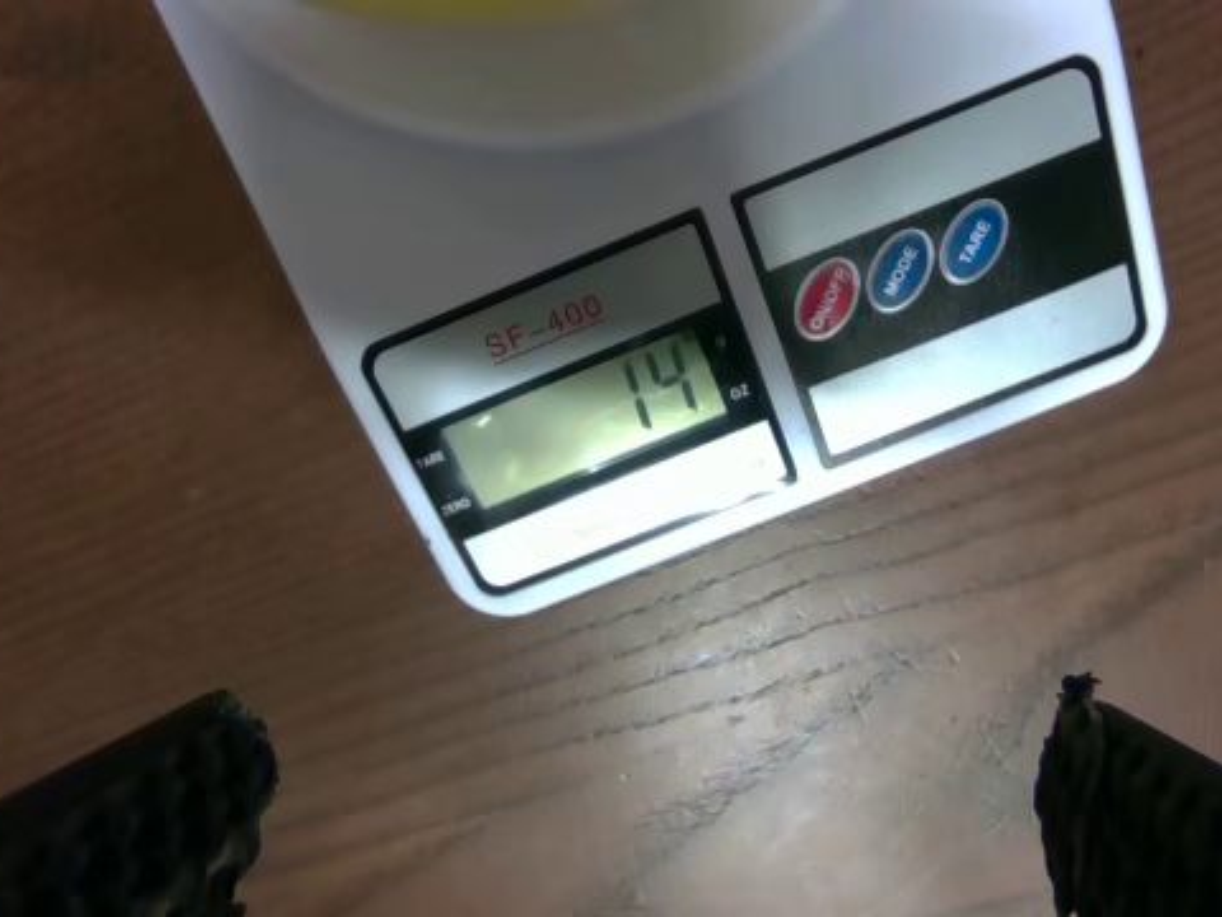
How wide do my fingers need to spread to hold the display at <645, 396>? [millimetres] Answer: around 18 mm
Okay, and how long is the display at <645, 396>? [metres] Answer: around 0.051 m
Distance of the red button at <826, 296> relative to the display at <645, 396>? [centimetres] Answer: around 3.8 cm
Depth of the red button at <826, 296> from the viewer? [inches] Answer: around 6.0 in
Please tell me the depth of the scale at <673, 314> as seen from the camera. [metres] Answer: around 0.153 m
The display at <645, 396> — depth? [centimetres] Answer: around 15.7 cm
